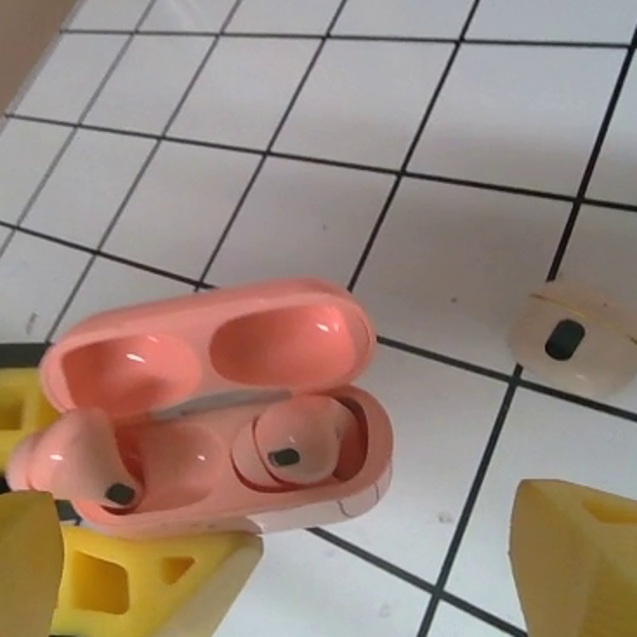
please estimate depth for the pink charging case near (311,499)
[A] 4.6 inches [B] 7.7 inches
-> A
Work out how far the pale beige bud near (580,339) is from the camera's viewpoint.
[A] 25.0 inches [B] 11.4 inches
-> B
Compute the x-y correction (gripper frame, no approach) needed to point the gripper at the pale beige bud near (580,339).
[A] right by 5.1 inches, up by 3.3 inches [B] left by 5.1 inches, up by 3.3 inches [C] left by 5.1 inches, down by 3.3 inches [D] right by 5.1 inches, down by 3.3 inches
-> D
